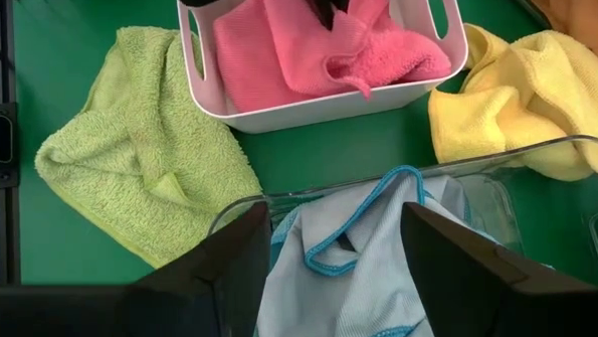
Distance between the point at [131, 189] and the point at [420, 65] please
Give it in cm. Number only. -> 26.1
Say the depth of the point at [213, 156]. Give it in cm. Number only. -> 27.4
From this vantage point, how far off is the point at [558, 67]? Give it in cm. Number only. -> 24.1
Please compute the straight-line distance between the point at [320, 129] and the point at [85, 2]. Give it in cm. Number only. -> 26.7
Which one's further back, the point at [362, 304] or the point at [131, 189]? -> point at [131, 189]
Give an estimate of the distance between the point at [558, 67] and the point at [213, 156]. Give it in cm. Number only. -> 27.8
